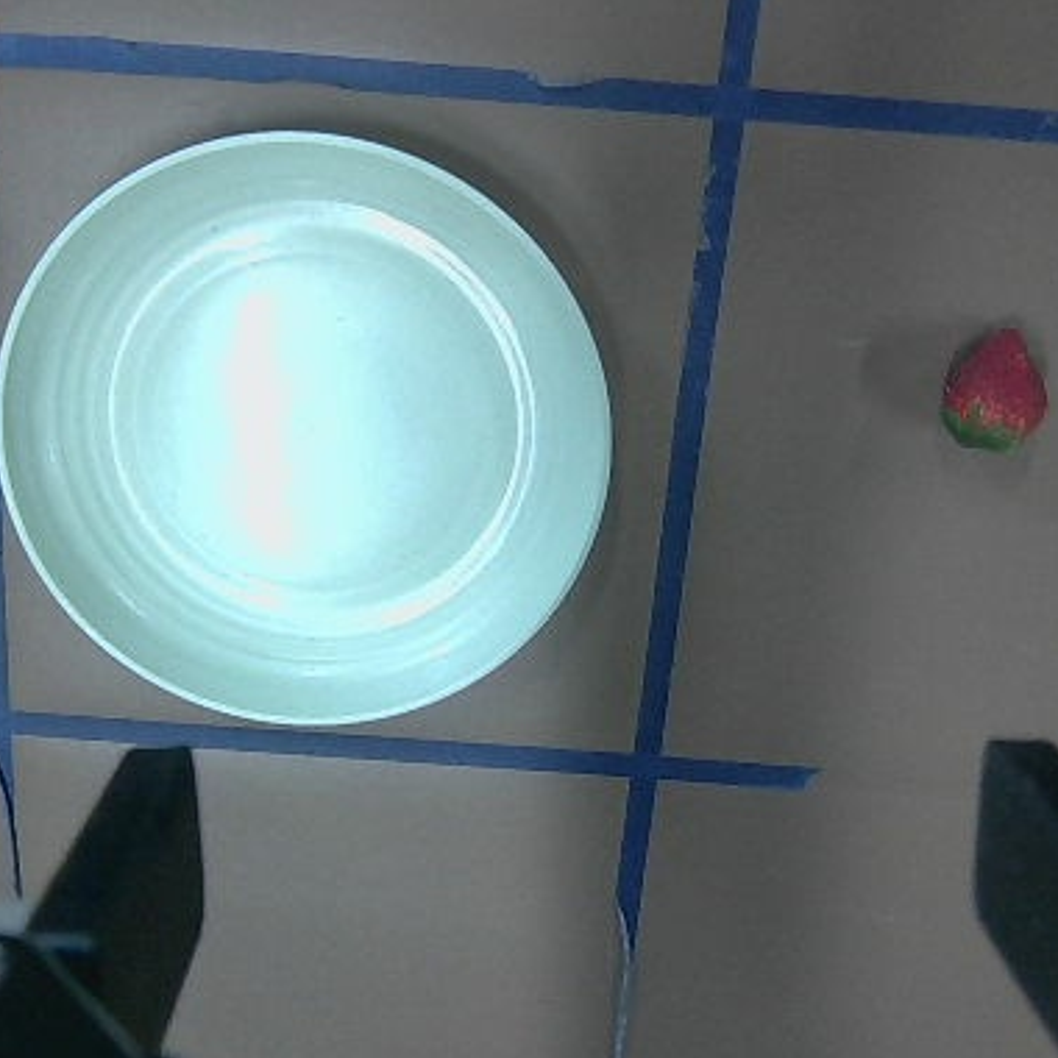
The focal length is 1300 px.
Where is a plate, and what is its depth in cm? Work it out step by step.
Position in the image: (307, 427)
Edge pixels: (302, 135), (302, 722)
Size in the image = 722 - 135 = 587 px
Real size: about 19.6 cm
Depth = focal length * real size / size in the image = 1300 * 19.6 / 587 = 43.4 cm
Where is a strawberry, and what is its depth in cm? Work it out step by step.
Position in the image: (992, 399)
Edge pixels: (969, 350), (1016, 445)
Size in the image = sqrt((1016 - 969)^2 + (445 - 350)^2) = 106 px
Real size: about 3.3 cm
Depth = focal length * real size / size in the image = 1300 * 3.3 / 106 = 40.5 cm
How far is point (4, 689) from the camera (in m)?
0.47
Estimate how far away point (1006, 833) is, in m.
0.14
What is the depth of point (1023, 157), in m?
0.41
